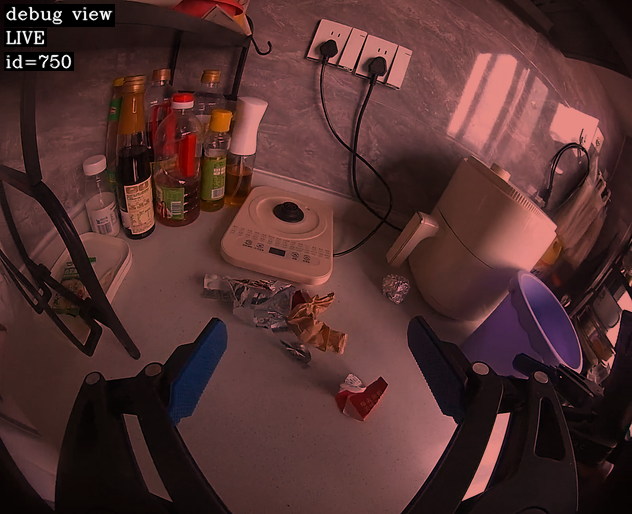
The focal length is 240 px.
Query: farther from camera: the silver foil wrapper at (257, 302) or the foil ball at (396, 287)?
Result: The foil ball.
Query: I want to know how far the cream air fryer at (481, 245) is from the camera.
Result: Around 29.8 cm.
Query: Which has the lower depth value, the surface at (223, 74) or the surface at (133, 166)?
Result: The surface at (133, 166).
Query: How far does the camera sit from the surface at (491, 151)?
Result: Around 39.8 cm.
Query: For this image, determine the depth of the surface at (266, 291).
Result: Around 25.4 cm.
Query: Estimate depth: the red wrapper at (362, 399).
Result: Around 23.4 cm.
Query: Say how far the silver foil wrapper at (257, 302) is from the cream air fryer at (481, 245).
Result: Around 31.7 cm.
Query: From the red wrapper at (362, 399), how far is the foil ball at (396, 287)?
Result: Around 18.5 cm.
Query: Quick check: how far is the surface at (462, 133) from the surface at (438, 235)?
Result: Around 23.6 cm.
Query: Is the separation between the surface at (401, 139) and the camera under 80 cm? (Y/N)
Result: Y.
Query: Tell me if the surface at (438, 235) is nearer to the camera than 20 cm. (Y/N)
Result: N.
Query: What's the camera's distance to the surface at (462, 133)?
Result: Around 38.8 cm.
